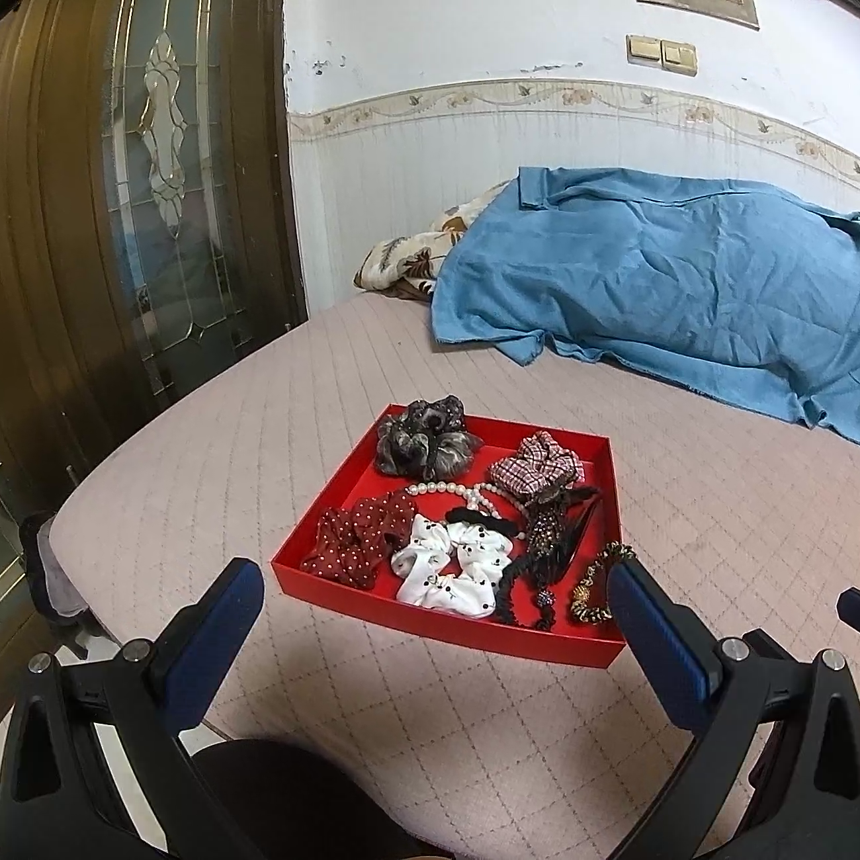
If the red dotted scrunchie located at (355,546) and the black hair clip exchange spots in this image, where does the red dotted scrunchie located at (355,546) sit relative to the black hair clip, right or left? Right
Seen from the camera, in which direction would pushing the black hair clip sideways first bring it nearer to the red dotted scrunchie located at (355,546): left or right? Left
